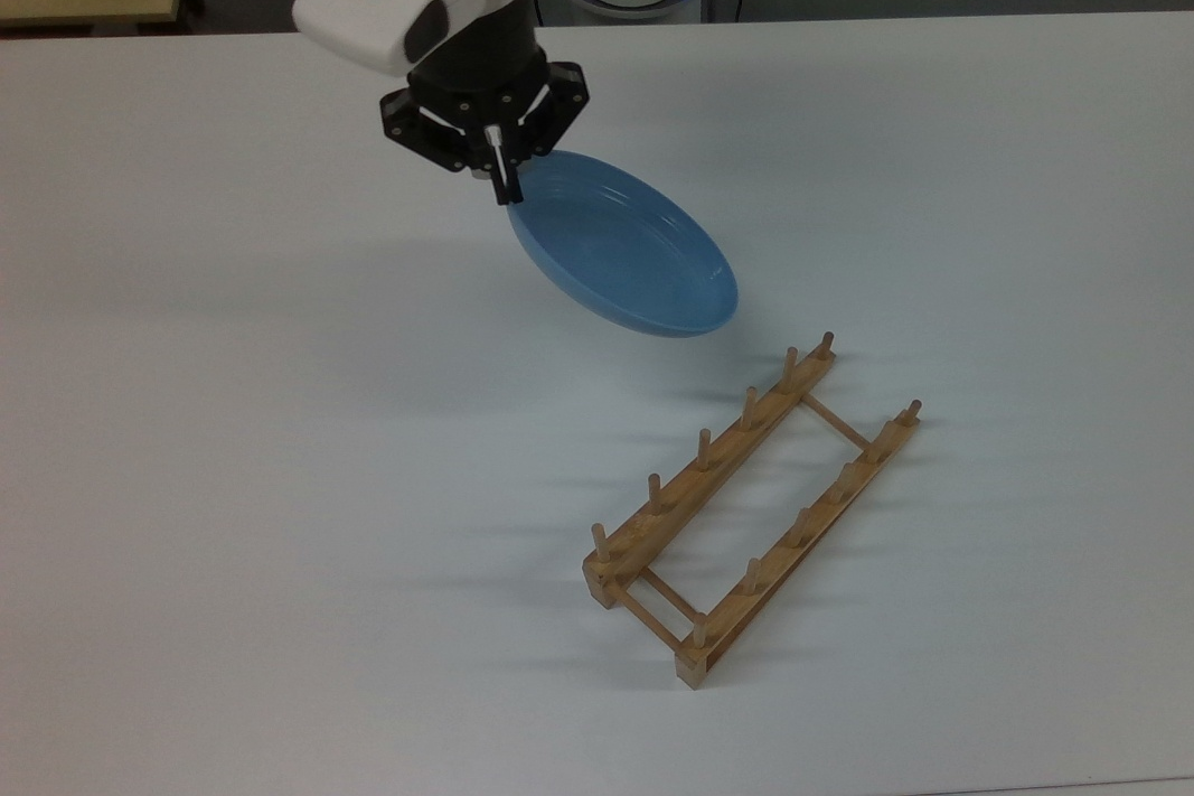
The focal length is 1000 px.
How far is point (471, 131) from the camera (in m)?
0.618
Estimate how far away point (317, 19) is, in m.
0.484
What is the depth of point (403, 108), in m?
0.604
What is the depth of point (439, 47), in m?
0.541
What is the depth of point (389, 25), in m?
0.476
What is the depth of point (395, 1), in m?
0.479
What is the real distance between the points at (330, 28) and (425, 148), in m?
0.145
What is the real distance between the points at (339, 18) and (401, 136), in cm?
13.5
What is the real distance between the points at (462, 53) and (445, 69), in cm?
1.7
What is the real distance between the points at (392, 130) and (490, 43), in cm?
10.1
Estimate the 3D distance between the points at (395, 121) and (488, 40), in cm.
9.7
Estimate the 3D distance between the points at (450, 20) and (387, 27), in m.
0.037
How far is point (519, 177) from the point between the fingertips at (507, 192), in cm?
2.3
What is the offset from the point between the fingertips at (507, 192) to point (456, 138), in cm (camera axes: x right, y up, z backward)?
-2.3, 2.5, 4.8
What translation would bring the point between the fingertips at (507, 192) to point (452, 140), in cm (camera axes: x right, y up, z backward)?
-2.5, 2.3, 4.9
